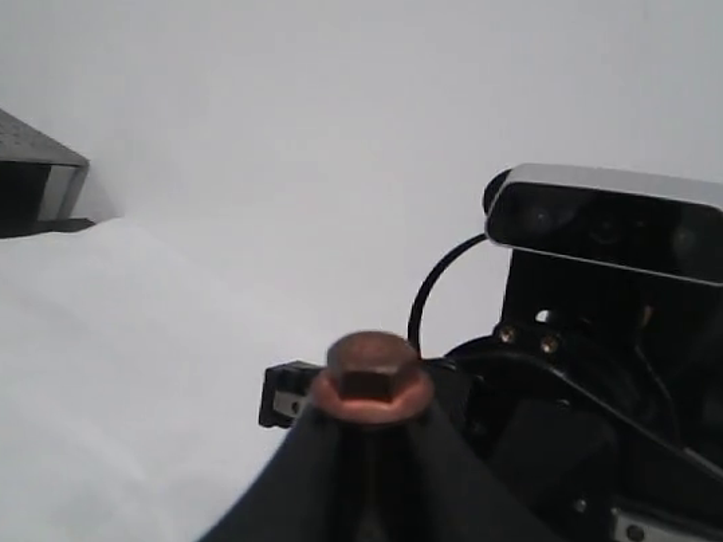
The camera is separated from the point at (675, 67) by 25 in.
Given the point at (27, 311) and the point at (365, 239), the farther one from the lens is the point at (365, 239).
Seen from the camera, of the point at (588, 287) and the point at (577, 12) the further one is the point at (577, 12).
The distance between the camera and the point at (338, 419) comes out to 4 in.
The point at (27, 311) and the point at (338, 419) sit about 20 in from each other.
